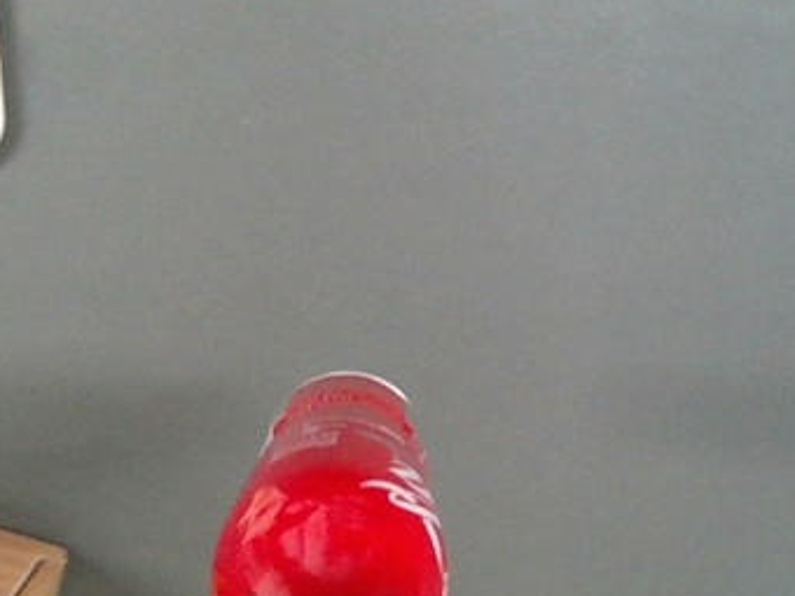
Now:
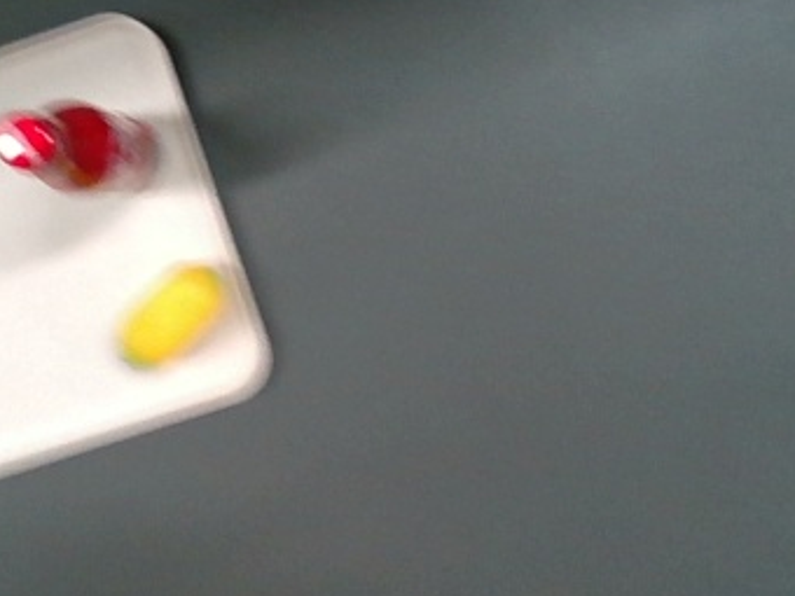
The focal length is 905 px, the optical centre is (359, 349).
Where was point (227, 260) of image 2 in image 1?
out of view
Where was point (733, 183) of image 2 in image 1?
[541, 116]
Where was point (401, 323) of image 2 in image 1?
[157, 149]
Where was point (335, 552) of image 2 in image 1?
[28, 366]
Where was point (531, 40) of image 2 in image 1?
out of view
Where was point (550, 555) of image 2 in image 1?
[248, 435]
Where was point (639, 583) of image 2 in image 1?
hidden
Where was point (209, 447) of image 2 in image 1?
out of view
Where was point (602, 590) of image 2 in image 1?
hidden
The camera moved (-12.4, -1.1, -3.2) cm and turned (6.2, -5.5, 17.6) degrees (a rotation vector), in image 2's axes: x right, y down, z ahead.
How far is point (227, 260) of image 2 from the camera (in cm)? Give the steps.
Same point in image 1: out of view, so can't triangulate
Estimated depth ≈ 61.1 cm
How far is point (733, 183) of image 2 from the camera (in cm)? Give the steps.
Same point in image 1: (541, 116)
Lens distortion: small
With the camera's turn undone = (541, 116) rotated by (-6.2, 5.5, -17.6) degrees = (562, 156)
Disparity in x = 562 − 733 = -171 px
Pixels from centre = 562 − 359 = 203 px
Depth = (focal length × move right − pixels from centre × move ahead) ÷ disparity = (905 × (-12.4) − 203 × (-3.2)) ÷ (-171) = (-11222 − (-649.6)) ÷ (-171) = -10572.4 ÷ (-171) = 61.8 cm
